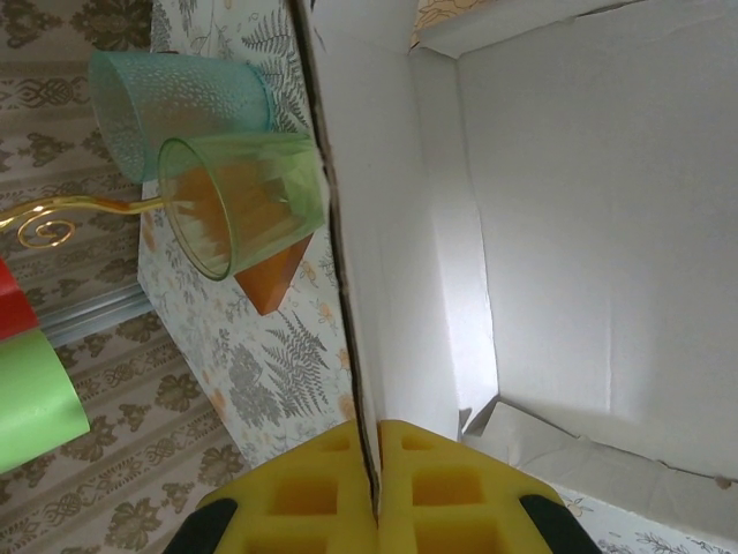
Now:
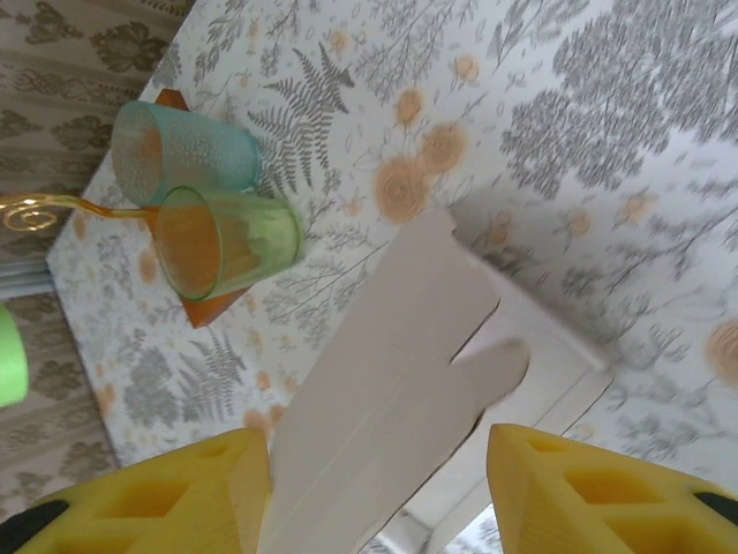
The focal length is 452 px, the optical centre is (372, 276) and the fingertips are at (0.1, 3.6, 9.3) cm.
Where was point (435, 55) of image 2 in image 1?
out of view
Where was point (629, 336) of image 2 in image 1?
out of view
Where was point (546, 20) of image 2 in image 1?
out of view
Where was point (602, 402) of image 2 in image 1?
out of view
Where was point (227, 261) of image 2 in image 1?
[236, 217]
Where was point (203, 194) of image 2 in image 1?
[188, 137]
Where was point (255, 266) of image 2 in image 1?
[283, 217]
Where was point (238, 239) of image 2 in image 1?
[244, 186]
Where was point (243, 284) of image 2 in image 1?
[278, 244]
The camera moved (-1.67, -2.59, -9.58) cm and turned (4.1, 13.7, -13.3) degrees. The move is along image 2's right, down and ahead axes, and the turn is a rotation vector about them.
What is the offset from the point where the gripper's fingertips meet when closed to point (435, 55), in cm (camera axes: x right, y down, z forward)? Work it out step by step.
Same point in image 1: out of view, so can't triangulate
Depth by eye ~ 28.9 cm
Right of the camera = (x - centre x) * depth / focal length = (435 - 372) * 28.9 / 452 = 4.0 cm
Down from the camera = (y - centre y) * depth / focal length = (55 - 276) * 28.9 / 452 = -14.1 cm
Offset = (right, down, depth) - fingertips = (4.0, -14.1, 28.9) - (0.1, 3.6, 9.3) = (3.9, -17.7, 19.6) cm
Would the fingertips close on that exact spot? no
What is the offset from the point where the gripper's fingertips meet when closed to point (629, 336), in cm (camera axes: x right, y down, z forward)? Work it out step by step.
Same point in image 1: out of view, so can't triangulate
Depth by eye ~ 24.8 cm
Right of the camera = (x - centre x) * depth / focal length = (629 - 372) * 24.8 / 452 = 14.1 cm
Down from the camera = (y - centre y) * depth / focal length = (336 - 276) * 24.8 / 452 = 3.3 cm
Offset = (right, down, depth) - fingertips = (14.1, 3.3, 24.8) - (0.1, 3.6, 9.3) = (14.0, -0.3, 15.5) cm
Would the fingertips close on that exact spot? no
